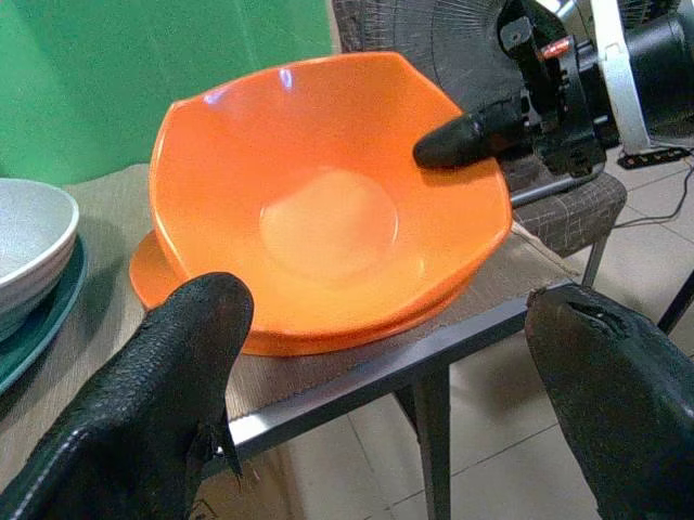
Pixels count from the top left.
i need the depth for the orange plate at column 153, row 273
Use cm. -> Approximately 26.9 centimeters.
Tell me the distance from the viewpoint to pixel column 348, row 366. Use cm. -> Roughly 23.1 centimeters from the viewpoint.
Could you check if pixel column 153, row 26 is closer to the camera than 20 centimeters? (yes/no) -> no
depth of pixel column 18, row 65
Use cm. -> It's 36.0 centimeters away.
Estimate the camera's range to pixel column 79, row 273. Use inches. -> 10.0 inches or so.
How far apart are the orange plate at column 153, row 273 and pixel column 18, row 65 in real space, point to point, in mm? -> Roughly 242 millimeters.
